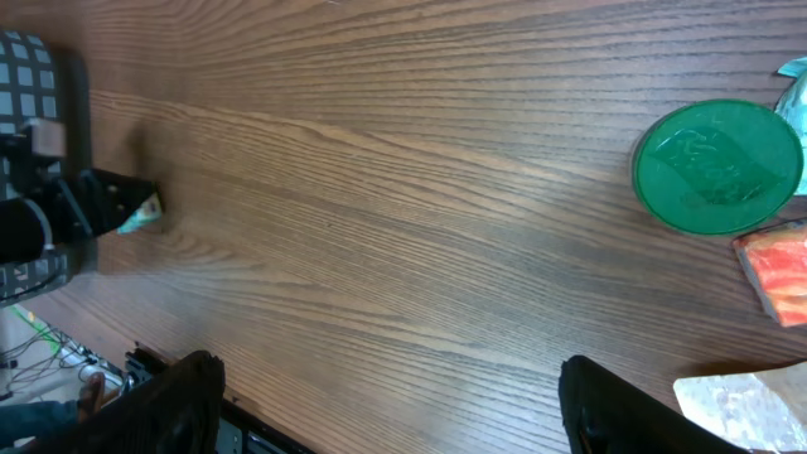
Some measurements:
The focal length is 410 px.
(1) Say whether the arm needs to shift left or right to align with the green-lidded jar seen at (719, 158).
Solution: right
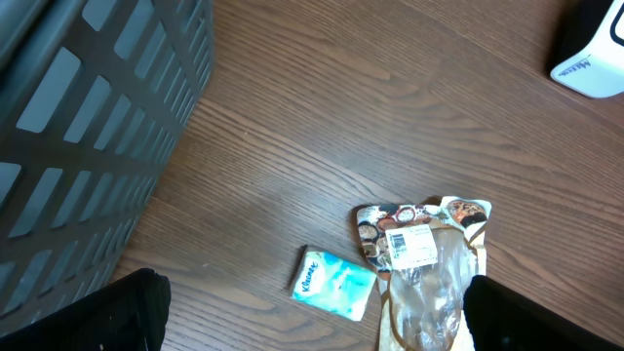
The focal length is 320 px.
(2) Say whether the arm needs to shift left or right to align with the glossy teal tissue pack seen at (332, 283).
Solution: right
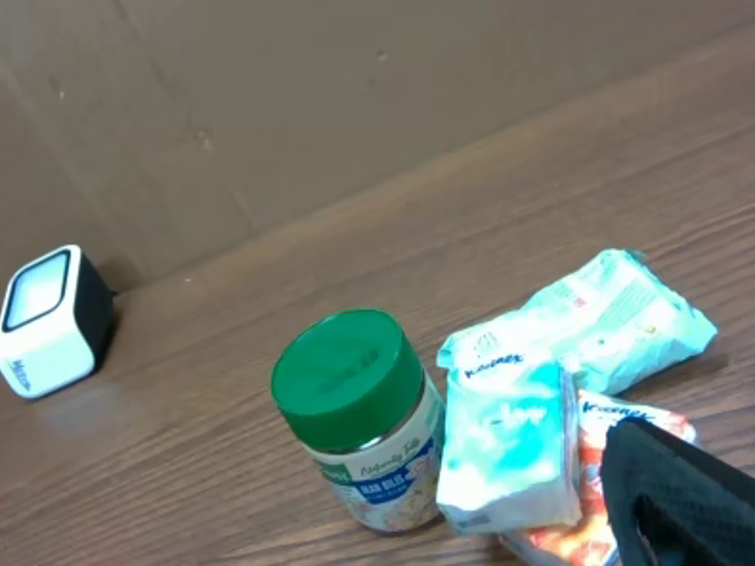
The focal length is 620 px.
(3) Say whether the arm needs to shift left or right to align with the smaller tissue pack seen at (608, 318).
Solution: right
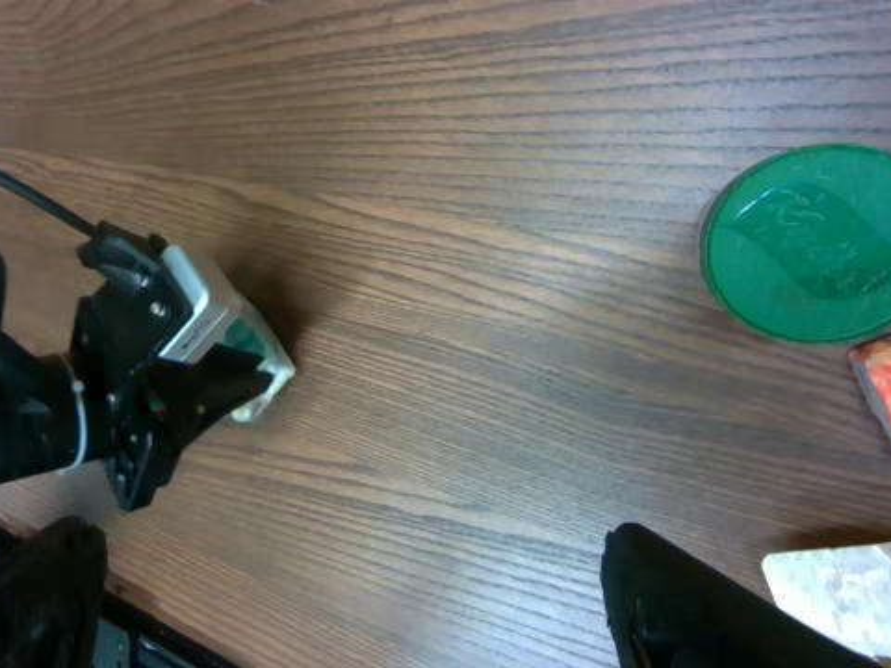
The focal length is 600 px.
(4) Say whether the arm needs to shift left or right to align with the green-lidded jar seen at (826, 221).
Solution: right
